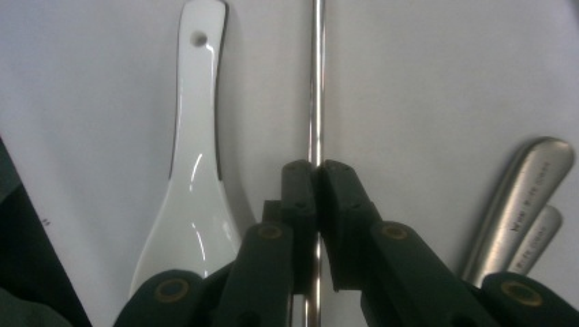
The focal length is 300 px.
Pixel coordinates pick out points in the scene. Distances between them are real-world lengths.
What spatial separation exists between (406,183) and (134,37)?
0.396 ft

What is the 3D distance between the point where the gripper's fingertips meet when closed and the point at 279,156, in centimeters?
1.6

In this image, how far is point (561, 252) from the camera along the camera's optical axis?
0.117 meters

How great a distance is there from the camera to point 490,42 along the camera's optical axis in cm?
11.4

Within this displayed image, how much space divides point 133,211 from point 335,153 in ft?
0.274

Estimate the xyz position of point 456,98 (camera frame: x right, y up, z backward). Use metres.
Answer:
(0.065, 0.025, -0.115)

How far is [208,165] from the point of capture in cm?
10.5

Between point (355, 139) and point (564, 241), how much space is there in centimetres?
9.3

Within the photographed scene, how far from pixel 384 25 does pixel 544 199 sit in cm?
9.0

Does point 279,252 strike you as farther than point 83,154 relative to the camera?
No

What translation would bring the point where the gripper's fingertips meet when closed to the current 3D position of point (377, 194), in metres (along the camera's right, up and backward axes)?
(0.026, -0.006, -0.004)

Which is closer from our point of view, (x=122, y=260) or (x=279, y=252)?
(x=279, y=252)

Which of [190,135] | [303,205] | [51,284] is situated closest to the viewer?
[303,205]

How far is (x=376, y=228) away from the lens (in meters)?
0.068

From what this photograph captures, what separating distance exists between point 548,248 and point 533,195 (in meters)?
0.025

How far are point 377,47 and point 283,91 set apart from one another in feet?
0.133

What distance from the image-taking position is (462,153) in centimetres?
11.6

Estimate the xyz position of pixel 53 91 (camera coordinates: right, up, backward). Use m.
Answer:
(-0.093, 0.028, -0.116)

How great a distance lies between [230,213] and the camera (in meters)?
0.109

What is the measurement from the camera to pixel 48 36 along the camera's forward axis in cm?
11.5

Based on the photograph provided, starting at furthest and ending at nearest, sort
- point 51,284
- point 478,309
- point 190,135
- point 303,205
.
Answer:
1. point 51,284
2. point 190,135
3. point 303,205
4. point 478,309

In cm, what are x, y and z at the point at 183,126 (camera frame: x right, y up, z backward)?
(-3.7, 1.3, -10.4)

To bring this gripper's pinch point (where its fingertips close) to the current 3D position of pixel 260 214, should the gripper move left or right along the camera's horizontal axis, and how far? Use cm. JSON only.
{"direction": "left", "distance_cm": 2.0}

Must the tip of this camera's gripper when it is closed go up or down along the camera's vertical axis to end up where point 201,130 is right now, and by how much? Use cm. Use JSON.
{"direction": "up", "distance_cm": 1.8}

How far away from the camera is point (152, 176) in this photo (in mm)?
117

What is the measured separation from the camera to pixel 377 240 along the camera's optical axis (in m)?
0.064
